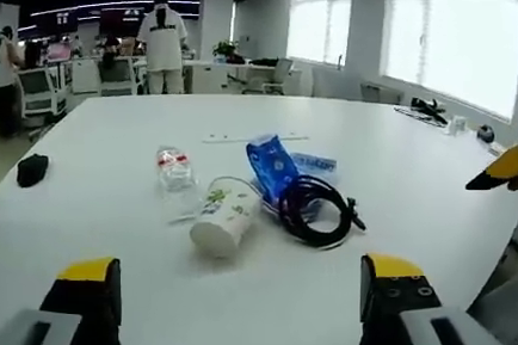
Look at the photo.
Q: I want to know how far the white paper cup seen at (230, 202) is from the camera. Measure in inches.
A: 10.9 inches
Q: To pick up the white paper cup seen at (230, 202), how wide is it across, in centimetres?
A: 5.5 centimetres
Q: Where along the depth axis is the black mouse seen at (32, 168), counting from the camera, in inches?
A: 13.7 inches
